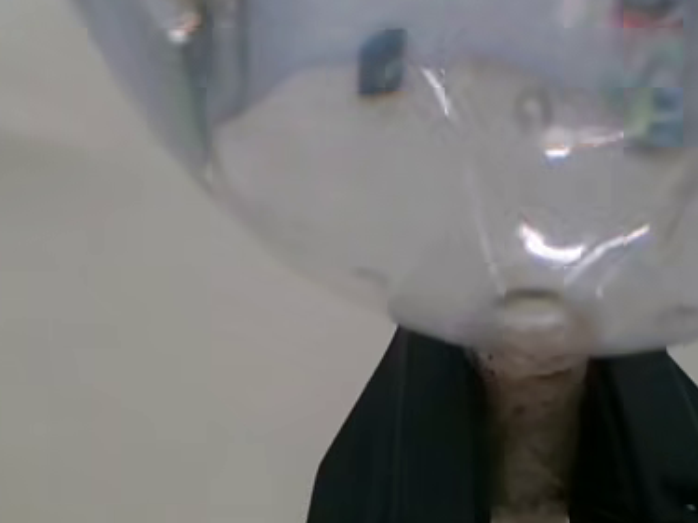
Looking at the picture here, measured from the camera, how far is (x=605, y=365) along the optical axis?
0.070 m

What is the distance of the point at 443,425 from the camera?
6.5cm

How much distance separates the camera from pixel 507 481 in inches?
2.95

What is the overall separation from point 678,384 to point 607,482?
0.012 metres

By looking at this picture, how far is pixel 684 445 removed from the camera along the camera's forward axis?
63 mm

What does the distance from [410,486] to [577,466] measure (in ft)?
0.075

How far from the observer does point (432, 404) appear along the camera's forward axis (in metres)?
0.067

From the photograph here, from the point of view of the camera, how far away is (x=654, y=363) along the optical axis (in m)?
0.070

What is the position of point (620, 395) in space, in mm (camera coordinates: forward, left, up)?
(67, -25, -13)

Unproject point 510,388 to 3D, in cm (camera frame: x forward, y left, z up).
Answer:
(7.1, -1.6, -1.2)

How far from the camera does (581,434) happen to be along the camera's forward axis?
73mm

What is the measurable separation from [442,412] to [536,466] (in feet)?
0.050

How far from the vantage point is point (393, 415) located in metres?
0.067
